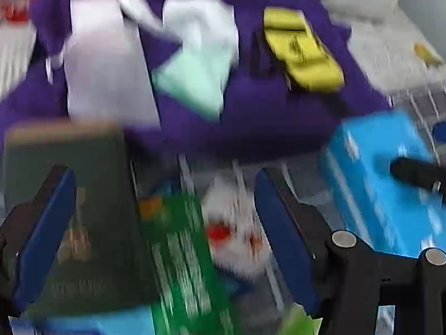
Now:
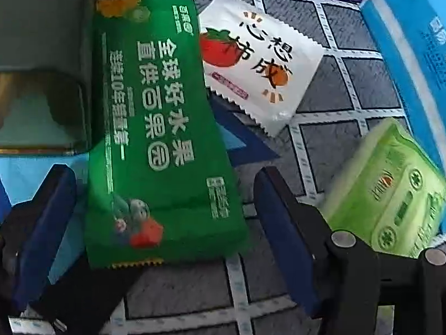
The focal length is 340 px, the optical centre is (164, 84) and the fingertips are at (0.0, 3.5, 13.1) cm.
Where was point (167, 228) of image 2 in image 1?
out of view
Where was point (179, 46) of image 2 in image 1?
[192, 233]
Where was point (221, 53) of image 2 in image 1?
[219, 234]
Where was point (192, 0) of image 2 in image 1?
[195, 192]
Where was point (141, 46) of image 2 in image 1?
[170, 238]
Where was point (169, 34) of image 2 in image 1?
[185, 224]
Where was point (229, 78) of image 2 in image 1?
[225, 253]
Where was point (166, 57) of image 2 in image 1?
[186, 244]
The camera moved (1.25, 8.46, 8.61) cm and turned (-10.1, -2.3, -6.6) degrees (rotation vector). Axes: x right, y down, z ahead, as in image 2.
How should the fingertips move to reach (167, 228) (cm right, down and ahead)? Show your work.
In image 1: out of view, so can't triangulate
Estimated depth ~ 10.5 cm
Right of the camera ~ 0.1 cm
Down from the camera ~ 4.7 cm
Offset = (right, down, depth) - fingertips = (0.1, 4.7, 10.5) - (0.0, 3.5, 13.1) = (0.1, 1.2, -2.6) cm
Between the fingers? maybe
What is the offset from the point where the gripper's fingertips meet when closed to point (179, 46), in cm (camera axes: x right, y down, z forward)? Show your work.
In image 1: (192, 233)
Lens distortion: too large to triangulate
Estimated depth ~ 14.9 cm
Right of the camera = (x - centre x) * depth / focal length = (179 - 164) * 14.9 / 340 = 0.7 cm
Down from the camera = (y - centre y) * depth / focal length = (46 - 84) * 14.9 / 340 = -1.7 cm
Offset = (right, down, depth) - fingertips = (0.7, -1.7, 14.9) - (0.0, 3.5, 13.1) = (0.7, -5.2, 1.8) cm
Between the fingers? no
